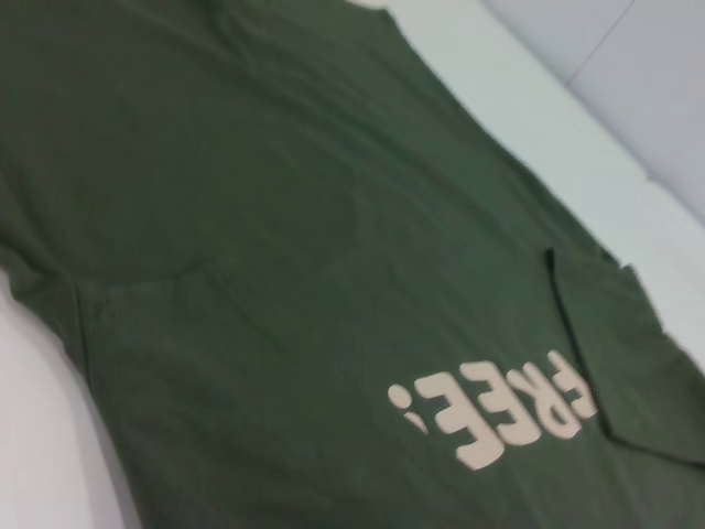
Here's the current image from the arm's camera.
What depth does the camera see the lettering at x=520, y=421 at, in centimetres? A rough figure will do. 38
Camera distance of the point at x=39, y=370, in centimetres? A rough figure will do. 25
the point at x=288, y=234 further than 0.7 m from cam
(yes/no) No
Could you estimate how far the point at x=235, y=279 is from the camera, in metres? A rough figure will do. 0.33
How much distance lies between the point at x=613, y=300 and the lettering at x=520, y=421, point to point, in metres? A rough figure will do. 0.20
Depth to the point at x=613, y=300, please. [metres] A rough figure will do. 0.53
